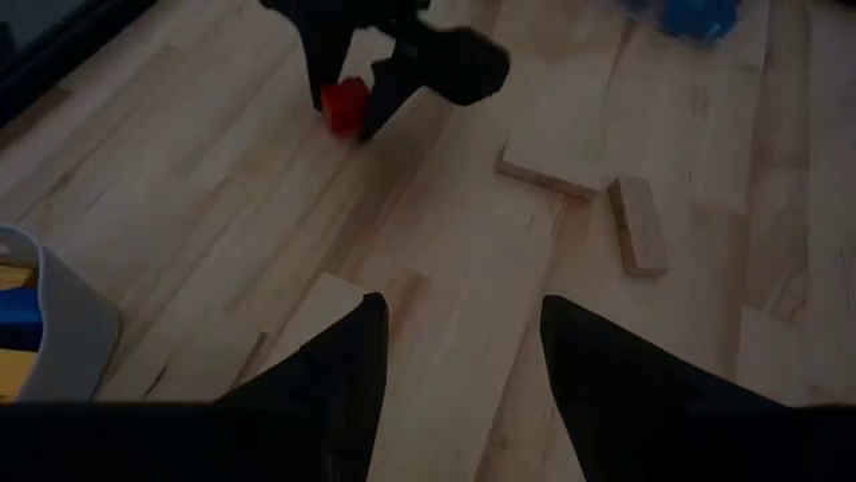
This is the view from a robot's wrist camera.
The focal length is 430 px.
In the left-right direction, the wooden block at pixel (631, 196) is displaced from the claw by 0.137 m right.
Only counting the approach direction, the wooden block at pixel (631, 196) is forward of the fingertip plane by 0.215 m.
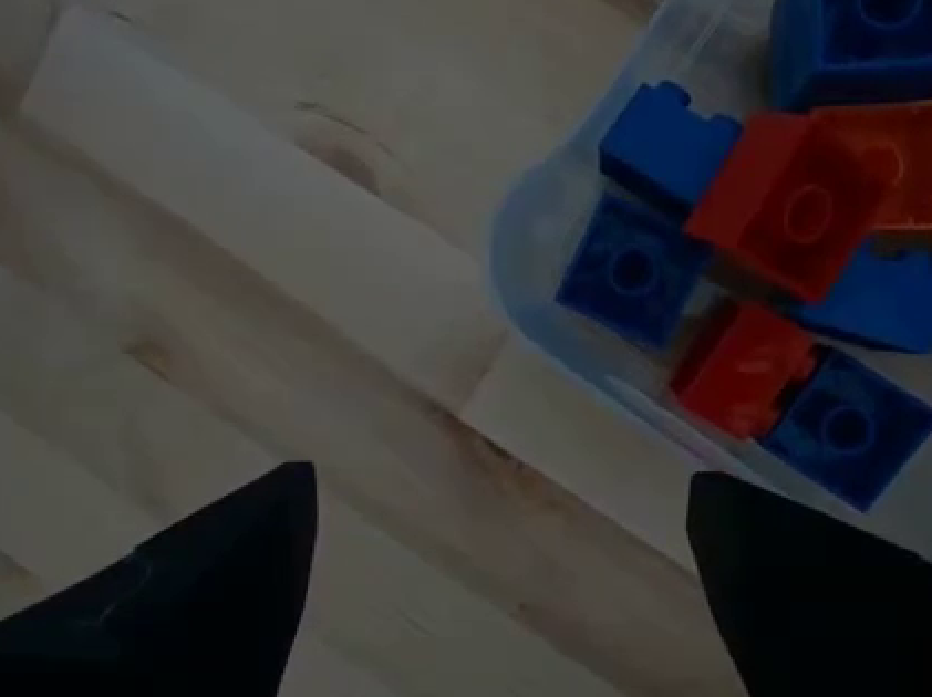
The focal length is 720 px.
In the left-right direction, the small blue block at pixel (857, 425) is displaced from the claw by 0.098 m right.
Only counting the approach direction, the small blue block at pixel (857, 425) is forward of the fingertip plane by 0.074 m.
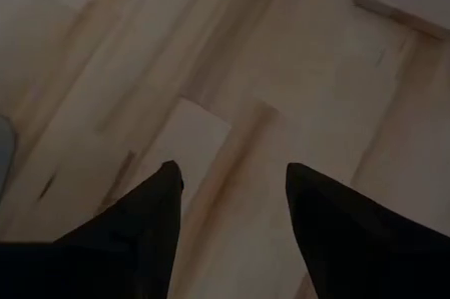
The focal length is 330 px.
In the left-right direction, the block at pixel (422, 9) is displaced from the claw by 0.147 m right.
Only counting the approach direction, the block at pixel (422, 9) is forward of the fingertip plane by 0.155 m.
